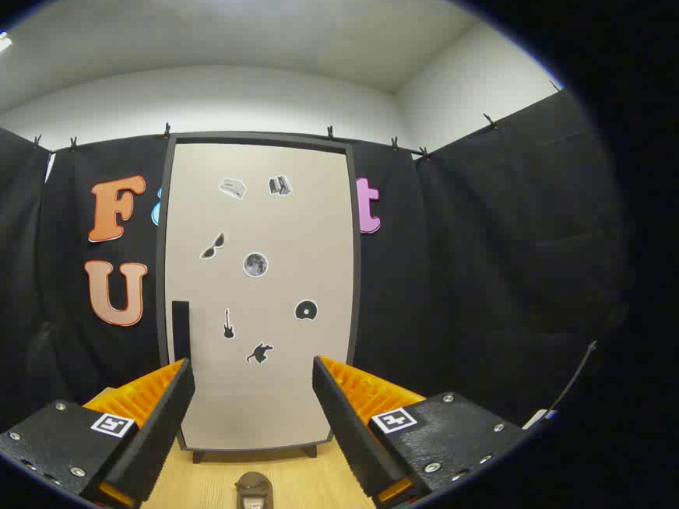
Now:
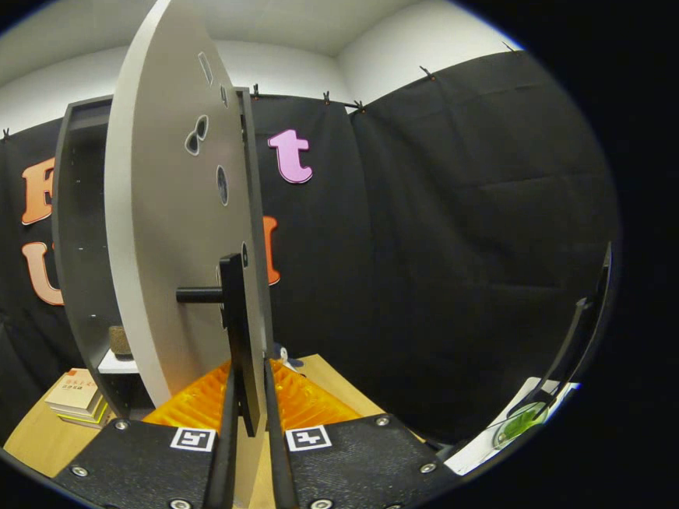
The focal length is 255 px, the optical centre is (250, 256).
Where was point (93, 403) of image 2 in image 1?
hidden
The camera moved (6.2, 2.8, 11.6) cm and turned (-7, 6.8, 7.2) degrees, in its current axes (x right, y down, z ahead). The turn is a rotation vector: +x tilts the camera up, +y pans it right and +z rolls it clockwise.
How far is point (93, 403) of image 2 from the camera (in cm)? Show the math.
Match in image 1: hidden, so can't triangulate
Estimated depth: about 49.8 cm
